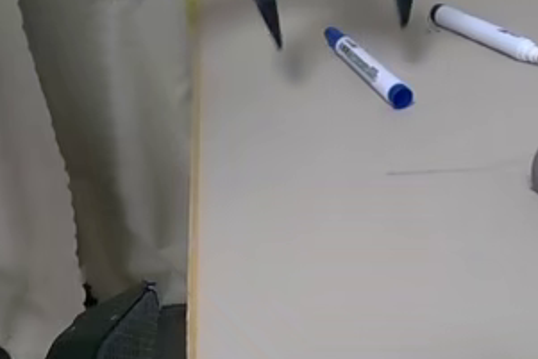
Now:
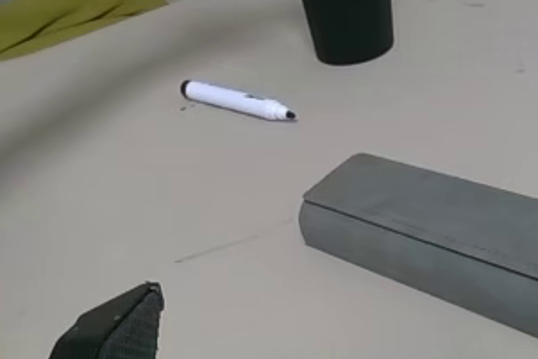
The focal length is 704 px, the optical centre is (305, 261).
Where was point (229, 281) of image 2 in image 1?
[439, 205]
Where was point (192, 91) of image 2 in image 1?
[441, 17]
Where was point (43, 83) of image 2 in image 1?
out of view
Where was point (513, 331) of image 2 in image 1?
out of view
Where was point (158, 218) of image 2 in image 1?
[379, 129]
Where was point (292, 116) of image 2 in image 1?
out of view
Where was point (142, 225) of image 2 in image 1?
[361, 132]
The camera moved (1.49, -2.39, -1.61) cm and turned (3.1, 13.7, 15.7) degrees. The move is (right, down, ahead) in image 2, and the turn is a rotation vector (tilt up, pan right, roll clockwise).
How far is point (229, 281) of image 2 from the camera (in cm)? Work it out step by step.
In image 1: (439, 205)
Lens distortion: small
Corrected for the turn = (439, 205) rotated by (-3.1, -13.7, -15.7) degrees = (256, 233)
Shift in y = 233 - 281 = -48 px
Pixels from centre = 233 - 261 = -28 px
Depth = (focal length × move down - pixels from centre × move ahead) / shift = (704 × (-2.39) - (-28) × (-1.61)) / (-48) = (-1682.56 - 45.08) / (-48) = -1727.64 / (-48) = 36.0 cm
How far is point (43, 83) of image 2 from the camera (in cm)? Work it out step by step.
In image 1: out of view, so can't triangulate
Depth ≈ 63.5 cm
